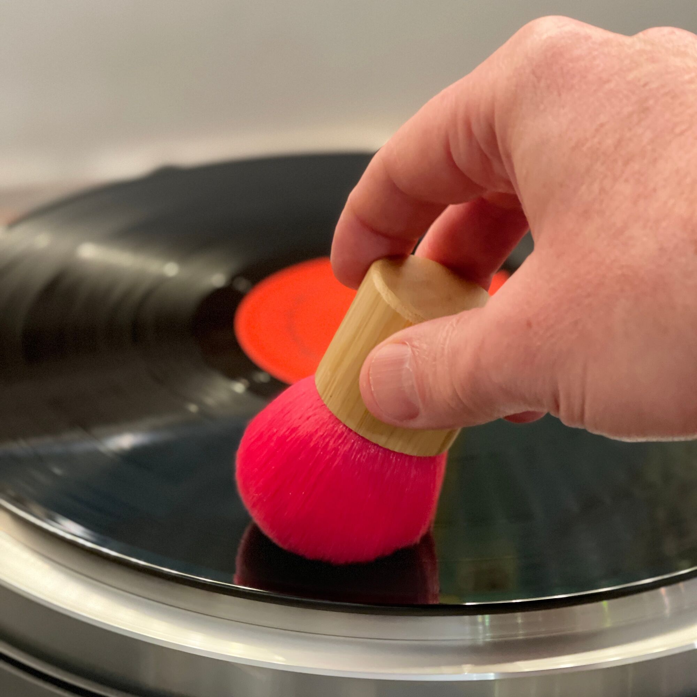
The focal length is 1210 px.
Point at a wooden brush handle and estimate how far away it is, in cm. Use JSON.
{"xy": [377, 322], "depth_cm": 26.6}
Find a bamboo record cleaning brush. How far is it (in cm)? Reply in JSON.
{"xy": [347, 446], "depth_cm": 26.7}
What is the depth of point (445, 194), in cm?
28.4
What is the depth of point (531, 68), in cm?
24.0
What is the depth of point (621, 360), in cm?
21.8
